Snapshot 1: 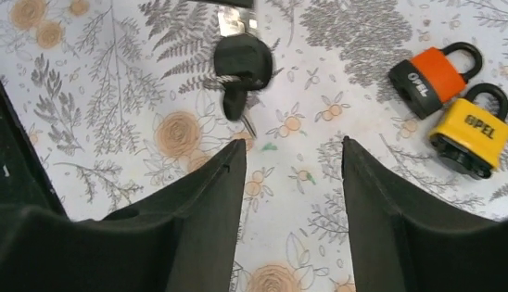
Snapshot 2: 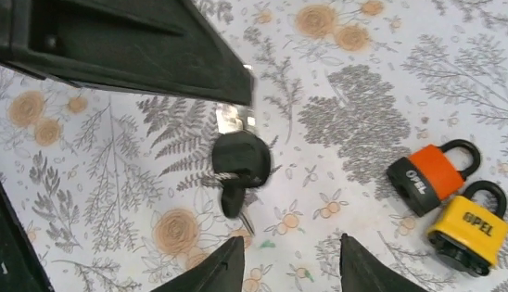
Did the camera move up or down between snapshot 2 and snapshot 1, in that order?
Down
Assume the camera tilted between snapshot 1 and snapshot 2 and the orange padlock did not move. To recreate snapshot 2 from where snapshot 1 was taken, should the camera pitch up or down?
Up
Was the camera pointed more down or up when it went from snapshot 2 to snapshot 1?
Down
